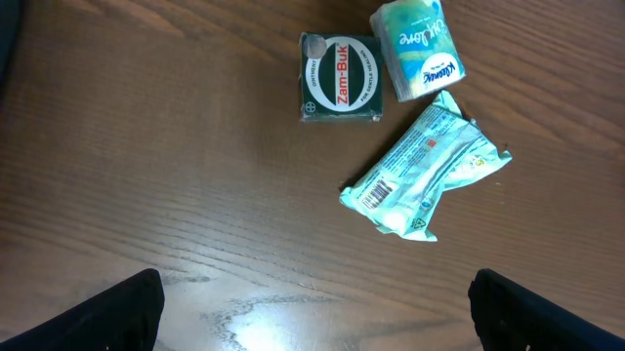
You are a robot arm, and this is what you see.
To look directly at the green packet @ 443,155, should a person facing the camera head-on turn left or right?
=> left
Someone who gets it wrong says the green packet @ 443,155 is on which side of the gripper in the camera view, left or right?
=> left
